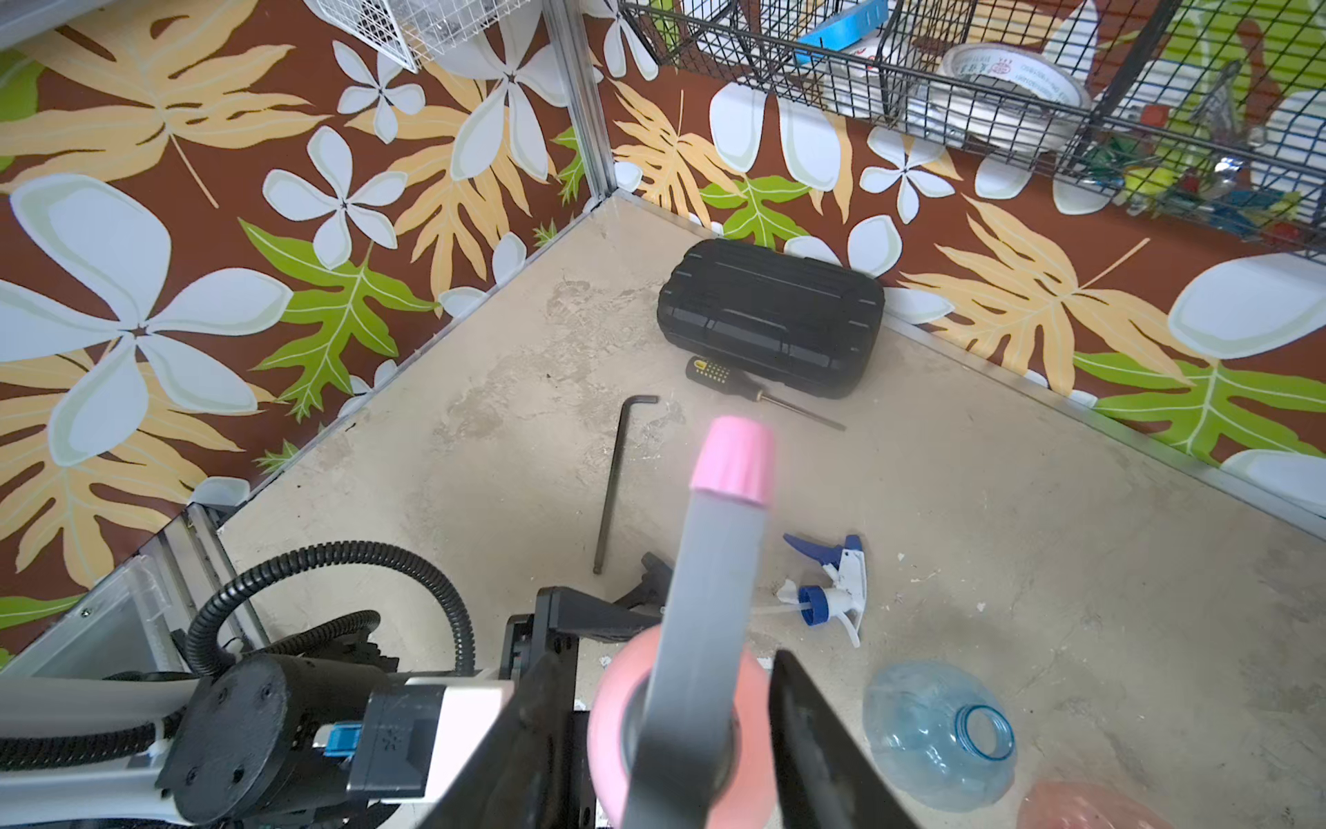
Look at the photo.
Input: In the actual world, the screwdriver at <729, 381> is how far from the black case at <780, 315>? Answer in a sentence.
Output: I'd say 8.9 centimetres.
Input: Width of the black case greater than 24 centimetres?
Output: No
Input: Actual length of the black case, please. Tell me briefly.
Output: Around 24.2 centimetres, longest side.
